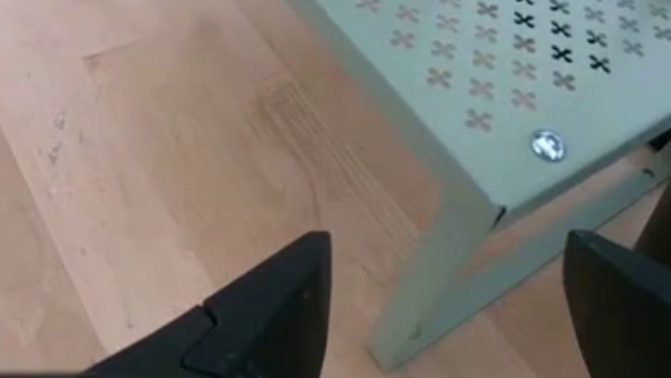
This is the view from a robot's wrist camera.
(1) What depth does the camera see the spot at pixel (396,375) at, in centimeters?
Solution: 24.4 cm
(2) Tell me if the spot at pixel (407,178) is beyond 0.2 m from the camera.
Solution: yes
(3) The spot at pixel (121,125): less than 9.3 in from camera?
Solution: no
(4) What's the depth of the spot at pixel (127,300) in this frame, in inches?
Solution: 9.9 in
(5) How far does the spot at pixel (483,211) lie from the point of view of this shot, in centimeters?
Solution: 13.1 cm
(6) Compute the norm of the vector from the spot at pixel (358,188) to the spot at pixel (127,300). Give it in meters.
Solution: 0.114 m
